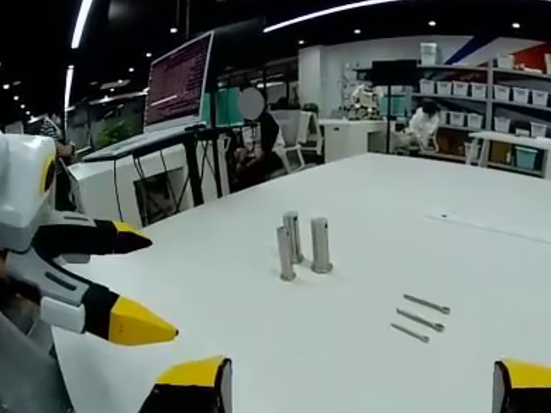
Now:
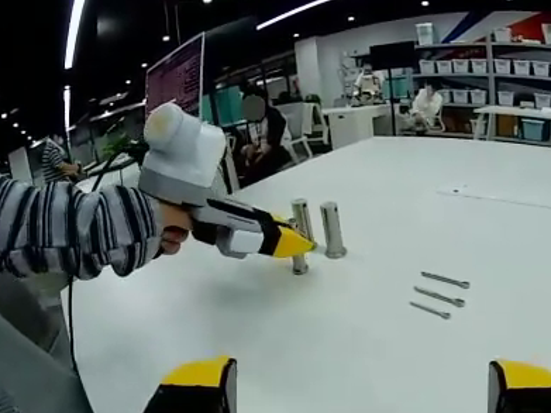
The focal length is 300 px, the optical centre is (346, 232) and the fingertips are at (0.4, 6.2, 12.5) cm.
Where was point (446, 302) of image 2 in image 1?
[426, 326]
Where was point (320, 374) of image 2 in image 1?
[304, 385]
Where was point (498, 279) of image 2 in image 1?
[478, 306]
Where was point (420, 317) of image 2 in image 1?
[400, 339]
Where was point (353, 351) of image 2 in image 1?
[334, 366]
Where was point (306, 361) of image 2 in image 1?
[291, 371]
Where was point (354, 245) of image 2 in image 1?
[338, 264]
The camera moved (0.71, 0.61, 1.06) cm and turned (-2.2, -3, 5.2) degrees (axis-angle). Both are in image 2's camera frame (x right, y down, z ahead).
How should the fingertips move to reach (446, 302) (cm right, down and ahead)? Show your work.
Same point in image 1: (426, 326)
Lens distortion: small
With the camera's turn undone = (426, 326) rotated by (2.2, 3, -5.2) degrees = (450, 307)
Shift in y = 307 - 302 = 5 px, too small to triangulate
Depth ~ 25.6 cm
Right of the camera ~ 9.0 cm
Down from the camera ~ 6.4 cm
Offset = (right, down, depth) - fingertips = (9.0, 6.4, 25.6) - (0.4, 6.2, 12.5) = (8.6, 0.2, 13.1) cm
Would closing now pinch that exact spot? no
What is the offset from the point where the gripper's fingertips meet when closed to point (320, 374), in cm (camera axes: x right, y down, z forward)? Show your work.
Same point in image 1: (304, 385)
Lens distortion: too large to triangulate
Depth ~ 20.1 cm
Right of the camera ~ -1.9 cm
Down from the camera ~ 10.4 cm
Offset = (right, down, depth) - fingertips = (-1.9, 10.4, 20.1) - (0.4, 6.2, 12.5) = (-2.3, 4.2, 7.6) cm
Would closing now pinch that exact spot? no
